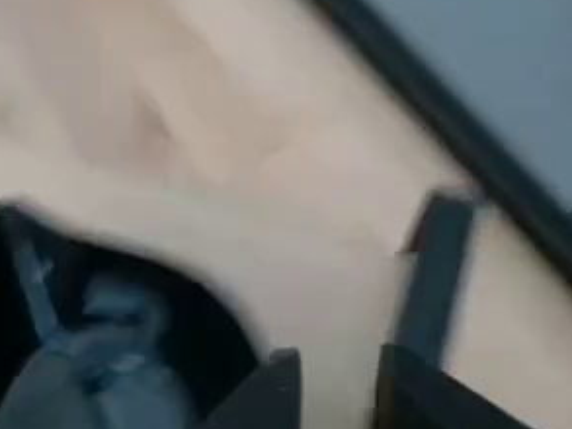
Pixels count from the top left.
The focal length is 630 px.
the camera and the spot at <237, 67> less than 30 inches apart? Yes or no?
Yes.
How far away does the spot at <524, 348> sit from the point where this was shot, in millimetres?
302 millimetres.
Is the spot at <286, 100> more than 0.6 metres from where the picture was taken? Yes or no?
No.
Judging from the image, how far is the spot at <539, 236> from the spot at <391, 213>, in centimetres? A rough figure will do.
7 centimetres.
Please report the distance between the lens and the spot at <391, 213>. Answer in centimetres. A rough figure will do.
33 centimetres.
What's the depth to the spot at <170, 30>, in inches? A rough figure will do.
15 inches.
